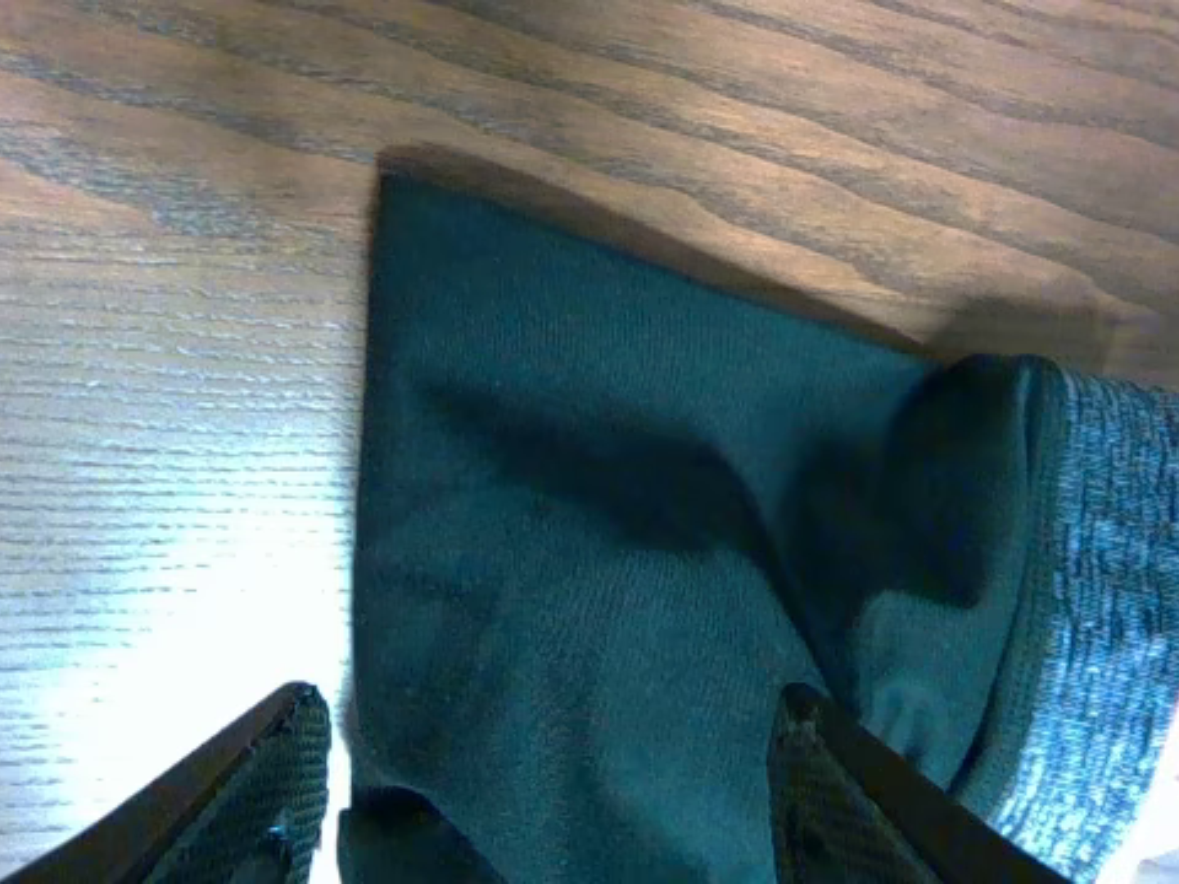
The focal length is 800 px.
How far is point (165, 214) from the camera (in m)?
0.162
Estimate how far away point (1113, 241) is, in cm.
23.9
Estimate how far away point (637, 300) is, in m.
0.192
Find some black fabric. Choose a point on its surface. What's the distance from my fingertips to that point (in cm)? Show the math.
Where the fingertips would meet: pixel (529, 726), depth ≈ 9.5 cm
Black fabric: pixel (703, 504), depth ≈ 19.8 cm
Forward = object depth - fingertip depth = 19.8 - 9.5 = 10.3 cm
Right of the fingertips ≈ 4.2 cm
Down from the fingertips ≈ -1.9 cm
Total distance = √(forward² + right² + down²) = √(10.3² + 4.2² + (-1.9)²) = 11.3 cm
